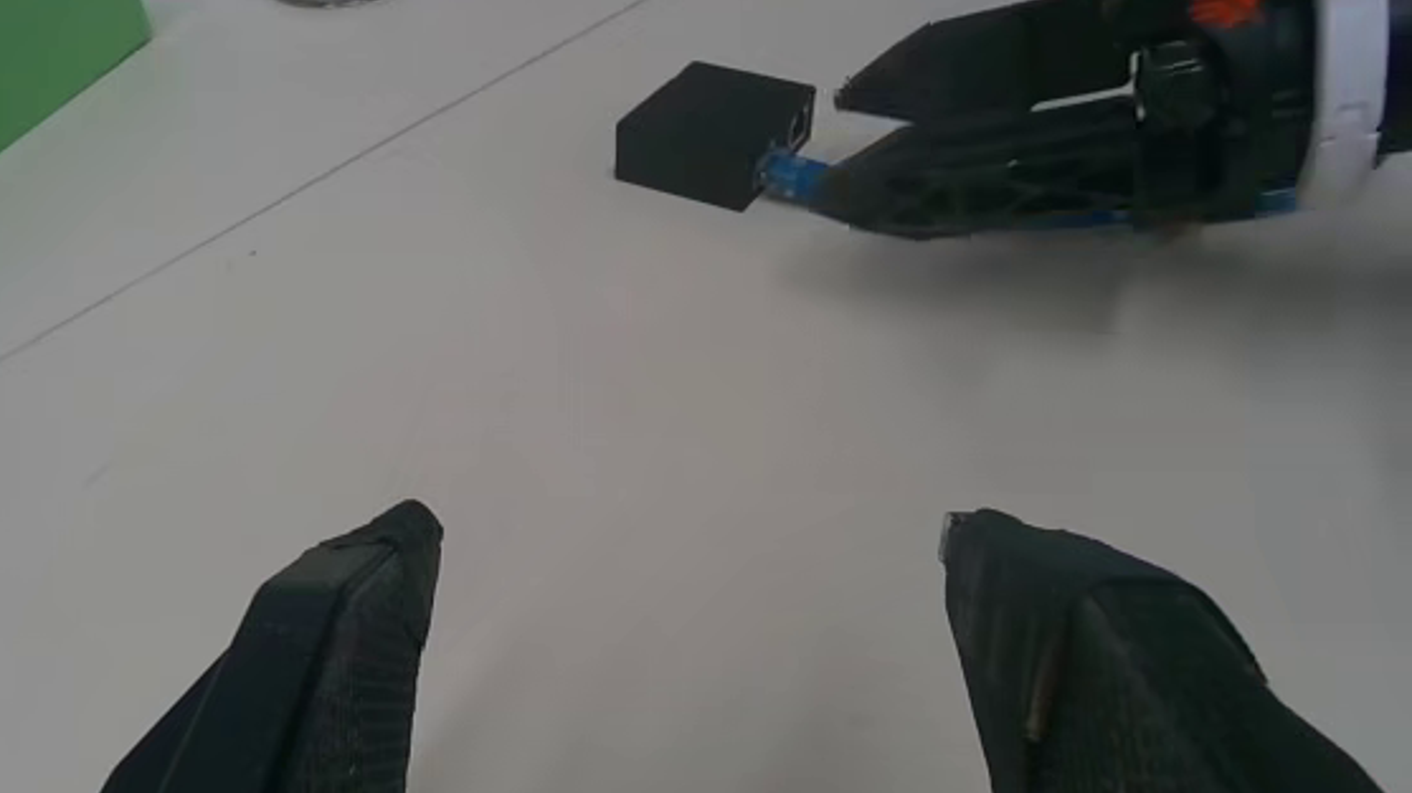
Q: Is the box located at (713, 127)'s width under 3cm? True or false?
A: false
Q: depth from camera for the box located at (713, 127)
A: 29.7cm
